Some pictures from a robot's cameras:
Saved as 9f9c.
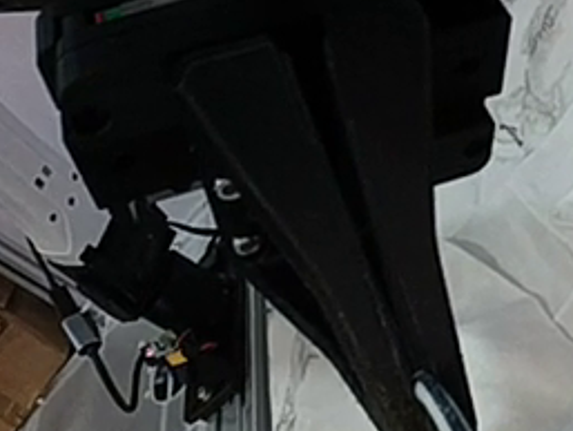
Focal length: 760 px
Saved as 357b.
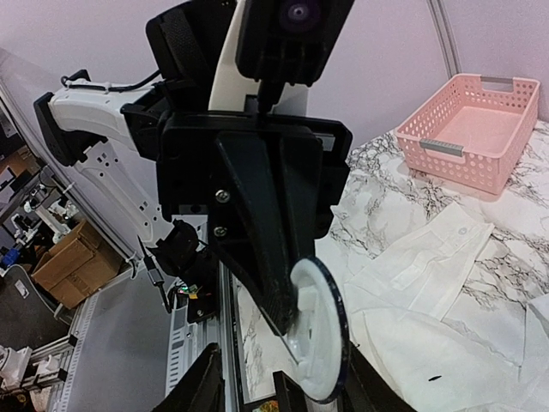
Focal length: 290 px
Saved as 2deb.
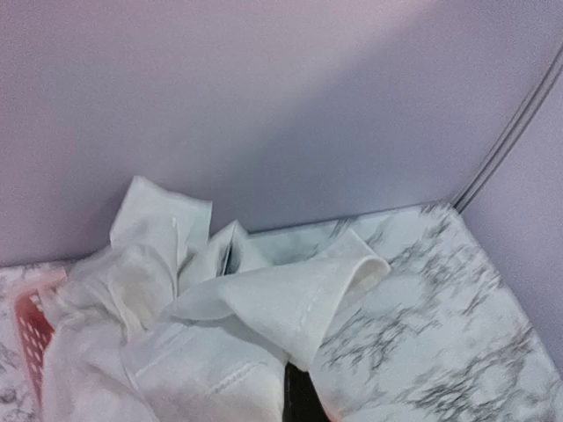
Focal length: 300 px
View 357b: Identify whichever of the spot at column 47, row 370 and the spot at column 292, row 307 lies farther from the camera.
the spot at column 47, row 370
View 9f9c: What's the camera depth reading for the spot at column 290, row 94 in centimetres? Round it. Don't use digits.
thirteen centimetres
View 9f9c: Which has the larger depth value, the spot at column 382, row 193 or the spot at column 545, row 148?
the spot at column 545, row 148
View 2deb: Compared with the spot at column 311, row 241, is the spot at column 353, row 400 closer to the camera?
yep
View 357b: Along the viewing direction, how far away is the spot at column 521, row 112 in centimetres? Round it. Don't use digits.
forty-four centimetres
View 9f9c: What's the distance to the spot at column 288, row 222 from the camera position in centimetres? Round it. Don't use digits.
thirteen centimetres
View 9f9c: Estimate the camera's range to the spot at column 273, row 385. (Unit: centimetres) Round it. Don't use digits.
forty-nine centimetres
